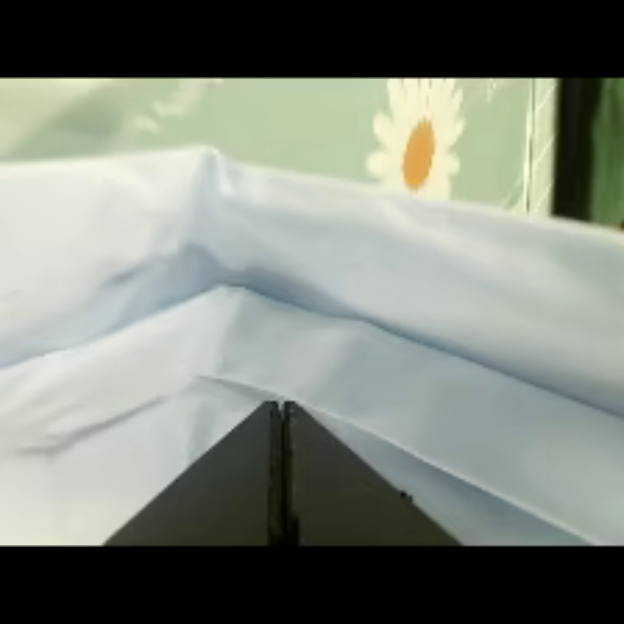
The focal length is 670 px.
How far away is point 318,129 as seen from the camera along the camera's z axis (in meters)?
0.31

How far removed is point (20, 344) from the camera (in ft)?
0.70

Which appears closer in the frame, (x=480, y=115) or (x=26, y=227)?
(x=26, y=227)

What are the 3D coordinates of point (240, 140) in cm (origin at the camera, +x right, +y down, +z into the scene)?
(-2.0, -7.4, 27.3)

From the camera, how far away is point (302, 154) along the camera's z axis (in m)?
0.31

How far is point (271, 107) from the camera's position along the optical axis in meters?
0.28

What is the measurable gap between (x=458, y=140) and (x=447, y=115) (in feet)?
0.10

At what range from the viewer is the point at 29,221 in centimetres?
20.4

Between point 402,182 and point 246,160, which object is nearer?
point 246,160

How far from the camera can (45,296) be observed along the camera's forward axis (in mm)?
217

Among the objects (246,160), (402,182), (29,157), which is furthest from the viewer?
(402,182)

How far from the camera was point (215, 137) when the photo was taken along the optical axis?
0.26 metres

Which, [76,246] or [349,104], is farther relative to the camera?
[349,104]

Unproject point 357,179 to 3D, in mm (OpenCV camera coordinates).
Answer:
(36, -76, 355)

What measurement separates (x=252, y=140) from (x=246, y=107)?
0.01 meters

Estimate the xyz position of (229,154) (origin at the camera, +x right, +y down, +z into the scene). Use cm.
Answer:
(-2.5, -6.8, 27.0)

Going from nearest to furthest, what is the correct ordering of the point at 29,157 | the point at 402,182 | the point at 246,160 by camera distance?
the point at 29,157, the point at 246,160, the point at 402,182

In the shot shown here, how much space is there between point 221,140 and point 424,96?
6.67 inches

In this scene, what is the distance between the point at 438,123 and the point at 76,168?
0.862 ft

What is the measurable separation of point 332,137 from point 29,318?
0.17 meters

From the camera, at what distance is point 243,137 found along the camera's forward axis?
0.899ft

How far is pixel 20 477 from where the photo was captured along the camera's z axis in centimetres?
23.0

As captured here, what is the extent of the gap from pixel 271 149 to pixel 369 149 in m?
0.08
